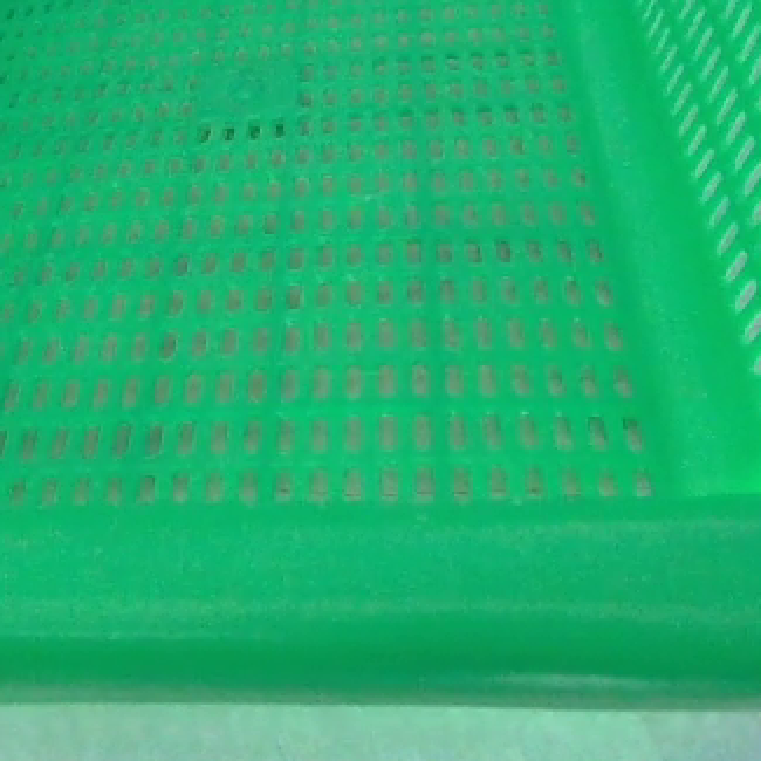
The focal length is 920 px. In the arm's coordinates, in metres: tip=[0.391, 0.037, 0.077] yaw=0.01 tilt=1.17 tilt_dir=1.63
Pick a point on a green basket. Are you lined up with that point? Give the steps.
Green basket: at (317, 232)
Where the gripper would land if lowered straight down: (308, 678)
Offset right in the image ≈ -0.003 m
Offset up in the image ≈ 0.127 m
Image right, in the arm's axes = (cos(yaw), sin(yaw)) = (cos(0.01), sin(0.01)) = (1.000, 0.010)
Image up, in the arm's axes = (-sin(yaw), cos(yaw)) = (-0.010, 1.000)
Move = offset right × image right + offset up × image up = -0.003 × (1.000, 0.010) + 0.127 × (-0.010, 1.000) = (-0.004, 0.127) m
Target = tip + move = (0.391, 0.037) + (-0.004, 0.127) = (0.387, 0.164) m
Length of the move = √((-0.004)² + 0.127²) = 0.127 m
Lined up (within 0.02 m)? 0.127 ≥ 0.02, so no
